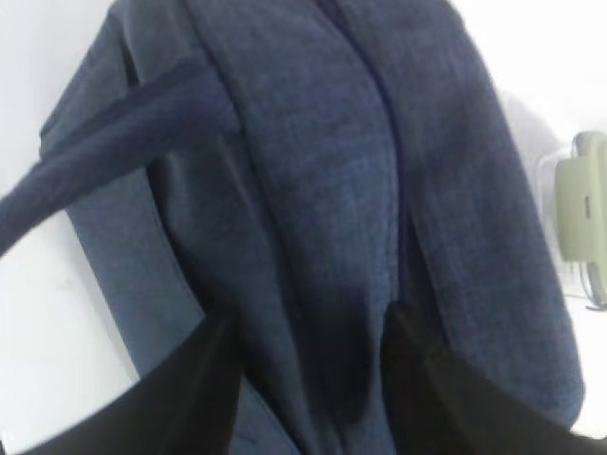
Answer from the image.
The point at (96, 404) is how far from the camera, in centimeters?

26.8 cm

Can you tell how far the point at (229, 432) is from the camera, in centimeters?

10.5 cm

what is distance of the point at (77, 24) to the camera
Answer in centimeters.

29.4 cm

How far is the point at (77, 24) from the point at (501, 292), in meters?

0.293 m

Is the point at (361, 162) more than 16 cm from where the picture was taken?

no

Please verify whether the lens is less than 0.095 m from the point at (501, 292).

no

